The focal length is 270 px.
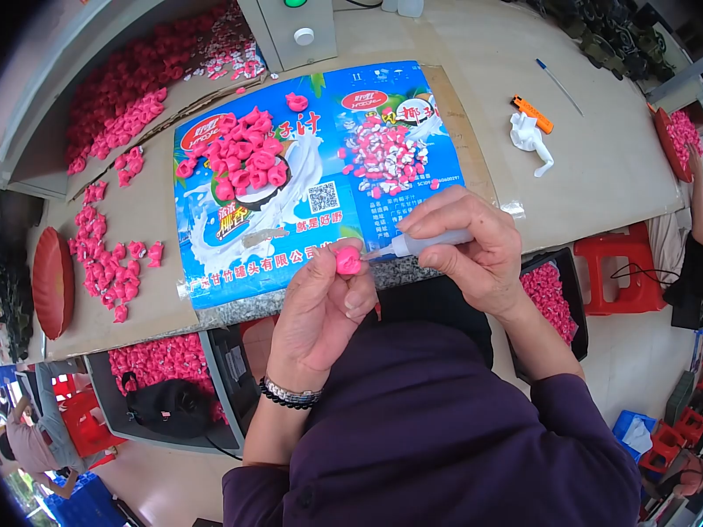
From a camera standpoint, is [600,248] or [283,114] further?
[600,248]

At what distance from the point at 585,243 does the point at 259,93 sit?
1491mm

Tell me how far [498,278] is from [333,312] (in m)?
0.155

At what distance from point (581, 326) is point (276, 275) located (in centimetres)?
130.8

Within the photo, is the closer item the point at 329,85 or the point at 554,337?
the point at 554,337

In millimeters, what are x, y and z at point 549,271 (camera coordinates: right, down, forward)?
(873, 27, 963)

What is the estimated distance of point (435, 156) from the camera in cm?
32.0

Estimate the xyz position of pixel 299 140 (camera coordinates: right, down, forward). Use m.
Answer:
(-0.070, -0.162, 0.326)

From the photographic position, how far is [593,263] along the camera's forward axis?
0.935 meters

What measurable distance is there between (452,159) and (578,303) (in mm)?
1098

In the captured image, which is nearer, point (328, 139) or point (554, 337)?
point (554, 337)

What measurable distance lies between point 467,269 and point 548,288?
1066mm

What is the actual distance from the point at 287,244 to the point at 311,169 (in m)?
0.098

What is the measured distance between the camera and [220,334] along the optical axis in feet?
1.542

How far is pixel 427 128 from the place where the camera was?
32.1cm

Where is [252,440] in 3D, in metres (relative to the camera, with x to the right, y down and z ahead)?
(-0.129, 0.220, 0.270)

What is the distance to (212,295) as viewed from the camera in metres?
0.323

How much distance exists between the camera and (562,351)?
242mm

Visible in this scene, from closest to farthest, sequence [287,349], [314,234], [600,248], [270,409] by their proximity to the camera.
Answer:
1. [287,349]
2. [270,409]
3. [314,234]
4. [600,248]

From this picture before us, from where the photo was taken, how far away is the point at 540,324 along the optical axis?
226mm

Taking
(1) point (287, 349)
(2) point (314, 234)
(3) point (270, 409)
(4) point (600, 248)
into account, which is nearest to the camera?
(1) point (287, 349)

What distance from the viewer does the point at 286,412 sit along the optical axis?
262mm

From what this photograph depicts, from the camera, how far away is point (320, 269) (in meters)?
0.228
